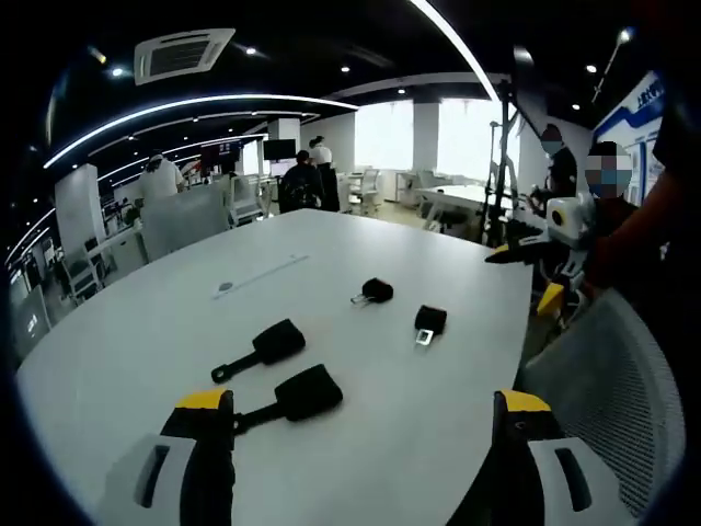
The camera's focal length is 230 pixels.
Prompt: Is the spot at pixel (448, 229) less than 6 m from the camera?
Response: Yes

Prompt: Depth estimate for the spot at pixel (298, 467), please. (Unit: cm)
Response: 17.3 cm

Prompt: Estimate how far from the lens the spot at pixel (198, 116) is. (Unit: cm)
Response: 320.2 cm

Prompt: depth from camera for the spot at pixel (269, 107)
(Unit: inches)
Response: 164.6 in

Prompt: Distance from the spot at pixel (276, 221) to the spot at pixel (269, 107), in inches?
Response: 212.8 in

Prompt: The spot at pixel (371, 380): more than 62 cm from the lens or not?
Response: No

